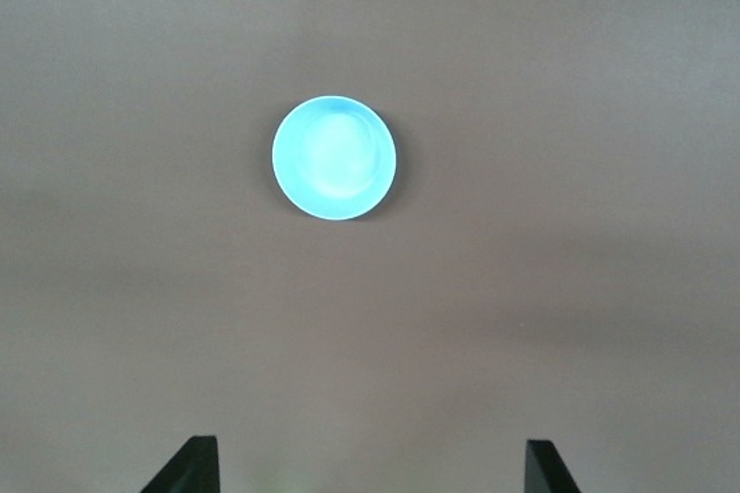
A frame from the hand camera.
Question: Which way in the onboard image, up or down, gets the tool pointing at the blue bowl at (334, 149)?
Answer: up

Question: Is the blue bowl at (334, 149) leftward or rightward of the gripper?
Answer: left

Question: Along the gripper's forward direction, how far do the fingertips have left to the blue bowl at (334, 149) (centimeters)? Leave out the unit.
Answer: 40.2

